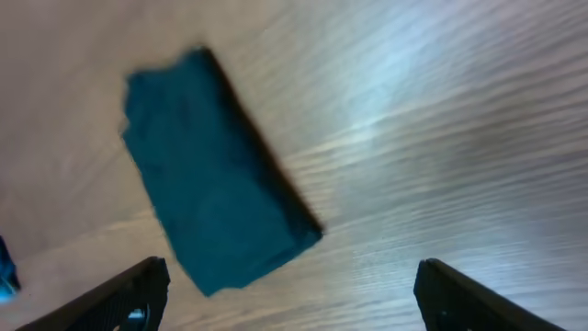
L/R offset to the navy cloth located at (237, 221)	6 cm left
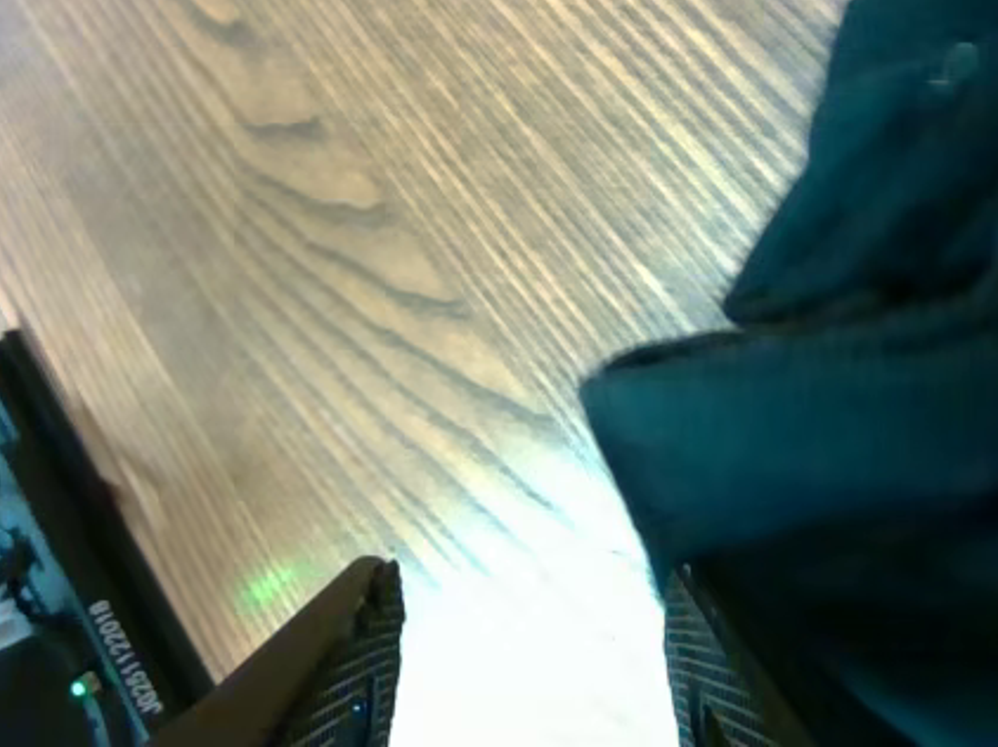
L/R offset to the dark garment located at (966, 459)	6 cm right
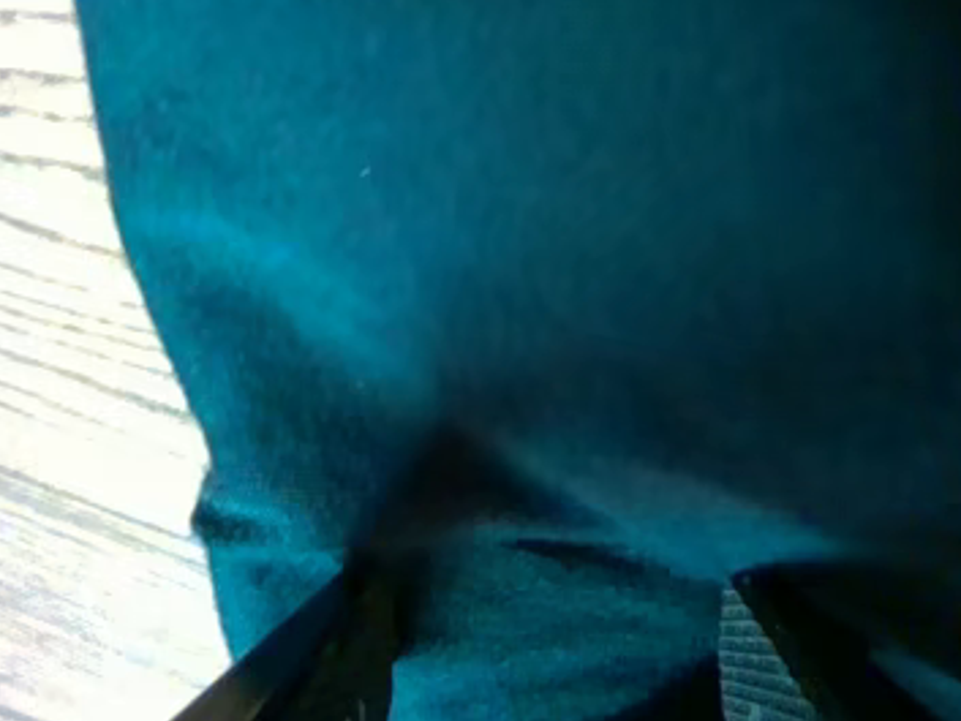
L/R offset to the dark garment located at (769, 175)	2 cm right
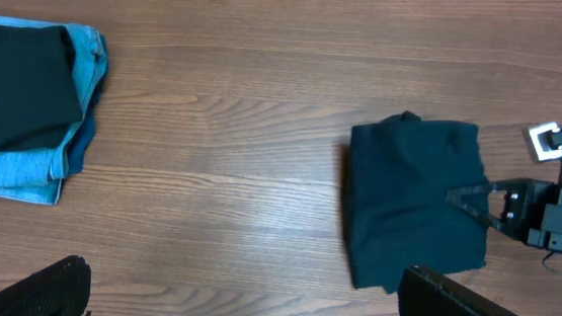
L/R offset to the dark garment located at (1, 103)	30 cm left
